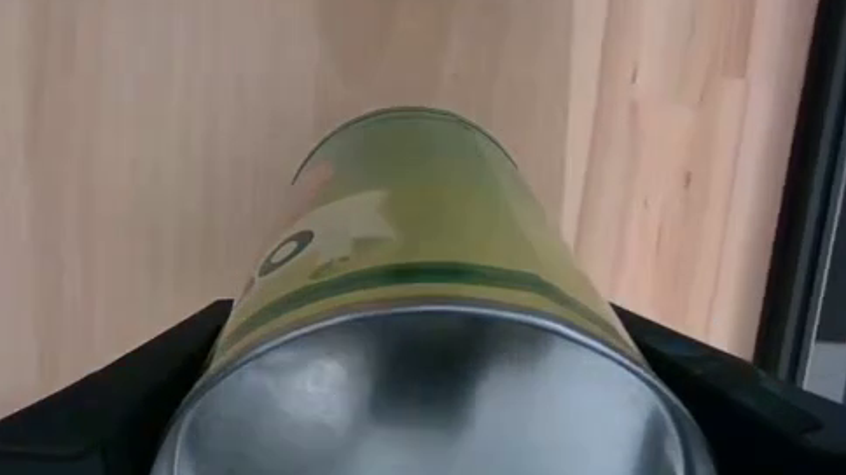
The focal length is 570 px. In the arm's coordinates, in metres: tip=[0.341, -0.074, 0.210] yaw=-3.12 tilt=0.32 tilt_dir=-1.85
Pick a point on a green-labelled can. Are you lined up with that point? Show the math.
Green-labelled can: pixel (420, 325)
Where the gripper would land: (413, 321)
Error right in the image ≈ -0.008 m
Error up in the image ≈ 0.010 m
Image right, in the arm's axes = (cos(yaw), sin(yaw)) = (cos(-3.12), sin(-3.12)) = (-1.000, -0.022)
Image up, in the arm's axes = (-sin(yaw), cos(yaw)) = (0.022, -1.000)
Move = error right × image right + error up × image up = -0.008 × (-1.000, -0.022) + 0.010 × (0.022, -1.000) = (0.008, -0.010) m
New position = tip + move = (0.341, -0.074) + (0.008, -0.010) = (0.349, -0.084) m
Length of the move = √(0.008² + (-0.010)²) = 0.013 m
Lined up (within 0.02 m)? 0.013 < 0.02, so yes
